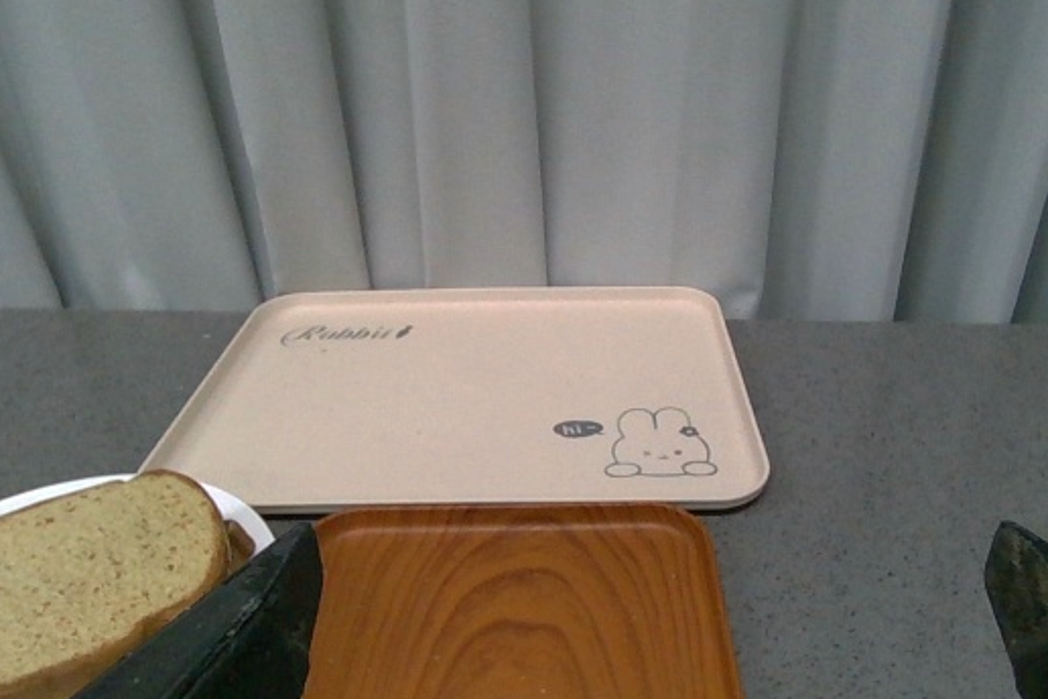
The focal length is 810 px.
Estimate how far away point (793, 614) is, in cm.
39.6
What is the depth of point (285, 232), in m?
0.632
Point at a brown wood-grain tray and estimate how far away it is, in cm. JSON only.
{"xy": [522, 671], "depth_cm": 36.6}
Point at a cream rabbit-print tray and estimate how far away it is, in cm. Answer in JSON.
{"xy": [342, 401], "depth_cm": 55.8}
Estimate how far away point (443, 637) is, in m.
0.383
